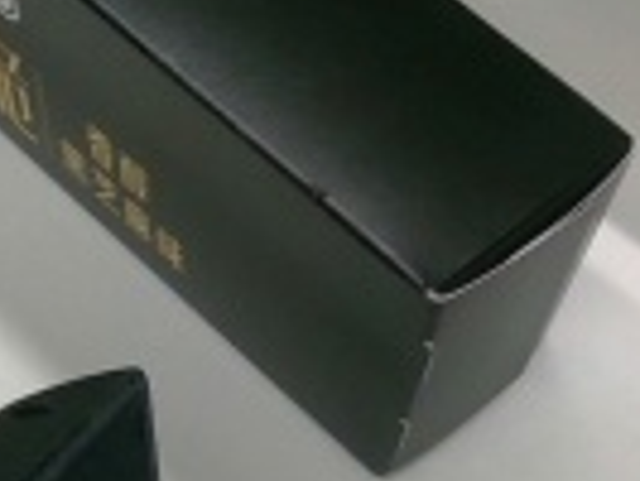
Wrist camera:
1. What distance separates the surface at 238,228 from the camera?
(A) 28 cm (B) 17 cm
(B) 17 cm
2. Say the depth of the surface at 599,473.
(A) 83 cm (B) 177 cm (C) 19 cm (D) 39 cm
(C) 19 cm
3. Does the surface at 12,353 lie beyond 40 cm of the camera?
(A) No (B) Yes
(A) No
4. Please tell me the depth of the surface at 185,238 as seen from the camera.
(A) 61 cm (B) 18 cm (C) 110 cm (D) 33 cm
(B) 18 cm
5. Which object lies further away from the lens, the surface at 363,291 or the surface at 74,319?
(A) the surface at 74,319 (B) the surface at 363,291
(A) the surface at 74,319
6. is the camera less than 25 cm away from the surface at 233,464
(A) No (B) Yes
(B) Yes
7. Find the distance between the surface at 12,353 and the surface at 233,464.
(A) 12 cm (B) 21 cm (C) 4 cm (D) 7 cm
(C) 4 cm
